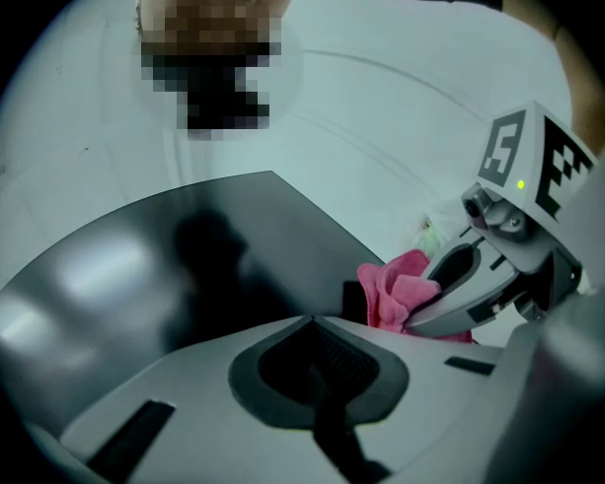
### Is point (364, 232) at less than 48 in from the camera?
Yes.

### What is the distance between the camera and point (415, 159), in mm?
365 mm.

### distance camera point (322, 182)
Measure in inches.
26.0 in.

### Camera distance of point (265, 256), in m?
0.163 m.

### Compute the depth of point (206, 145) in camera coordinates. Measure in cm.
145.6 cm.

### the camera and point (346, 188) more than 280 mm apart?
Yes.

